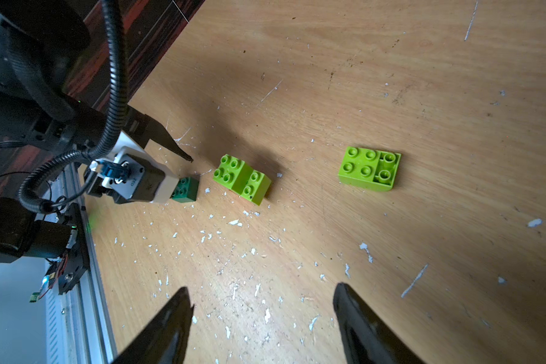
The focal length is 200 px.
- Is the gripper going to be short of the lime green studded brick at pixel (259, 182) even after moving 20 cm in the direction it points?
= No.
